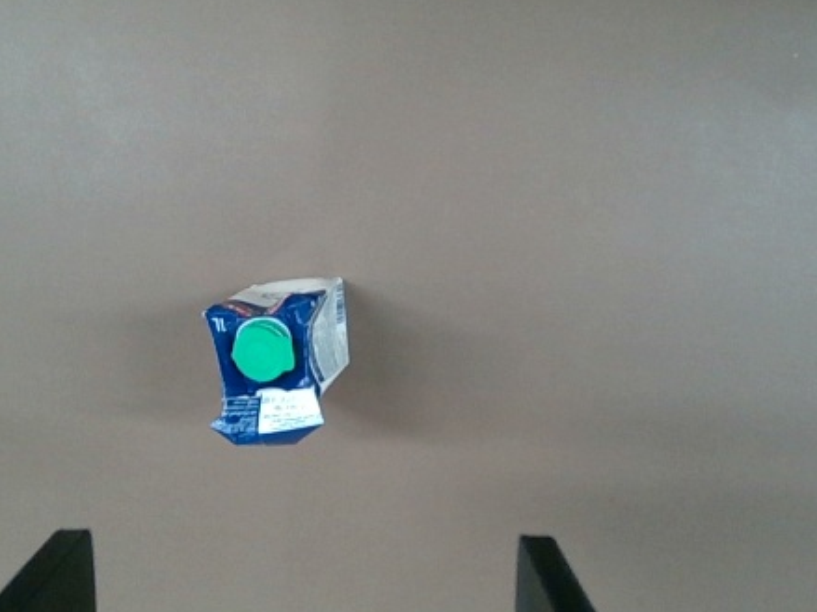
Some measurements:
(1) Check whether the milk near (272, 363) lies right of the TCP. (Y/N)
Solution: N
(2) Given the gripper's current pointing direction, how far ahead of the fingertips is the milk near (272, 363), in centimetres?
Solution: About 22.1 centimetres along the axis.
